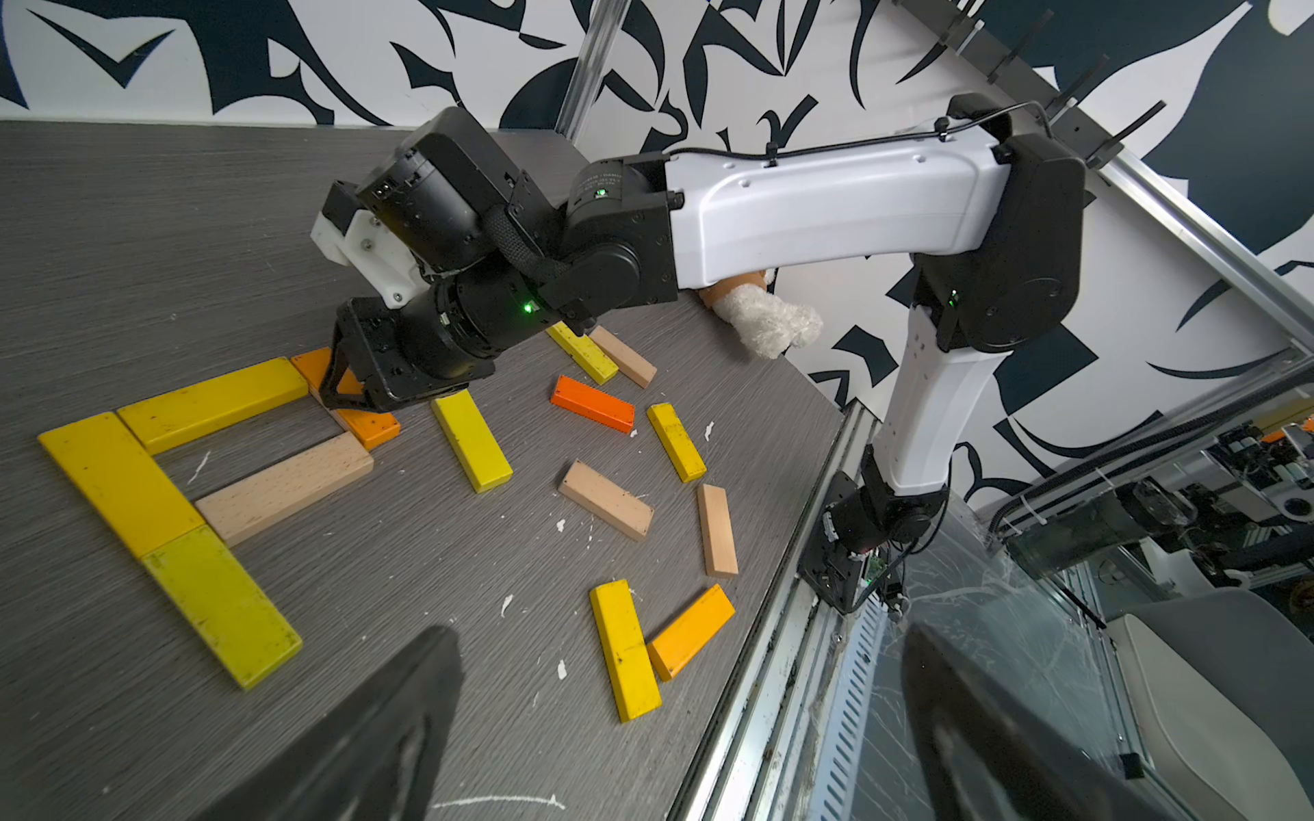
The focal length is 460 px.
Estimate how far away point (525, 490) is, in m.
0.401
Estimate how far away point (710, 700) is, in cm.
37.9
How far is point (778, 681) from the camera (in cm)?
42.1
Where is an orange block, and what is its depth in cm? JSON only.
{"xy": [577, 397], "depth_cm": 47.6}
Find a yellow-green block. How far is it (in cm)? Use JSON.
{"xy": [221, 600], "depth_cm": 25.0}
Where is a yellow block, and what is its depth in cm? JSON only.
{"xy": [171, 420], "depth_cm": 28.8}
